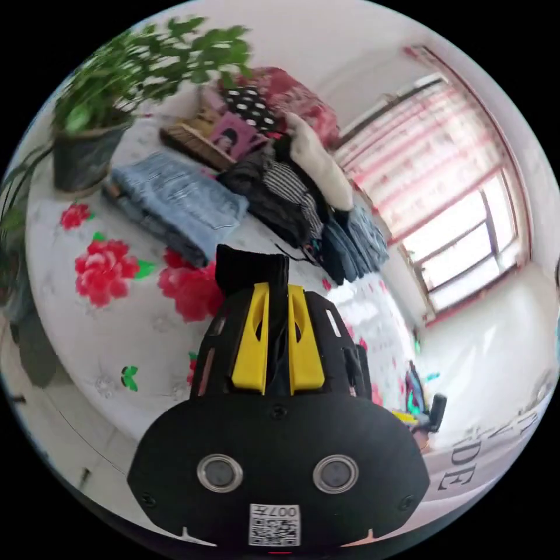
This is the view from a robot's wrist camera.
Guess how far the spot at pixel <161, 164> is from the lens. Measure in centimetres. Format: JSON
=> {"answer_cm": 29.2}
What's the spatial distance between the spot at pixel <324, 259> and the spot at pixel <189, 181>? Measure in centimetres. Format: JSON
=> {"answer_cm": 63.8}
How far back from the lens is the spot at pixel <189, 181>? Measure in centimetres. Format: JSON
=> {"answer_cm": 33.3}
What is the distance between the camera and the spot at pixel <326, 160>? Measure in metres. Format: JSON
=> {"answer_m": 0.426}
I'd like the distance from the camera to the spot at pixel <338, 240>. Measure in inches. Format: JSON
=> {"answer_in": 26.6}
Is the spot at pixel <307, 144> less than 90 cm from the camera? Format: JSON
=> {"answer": true}
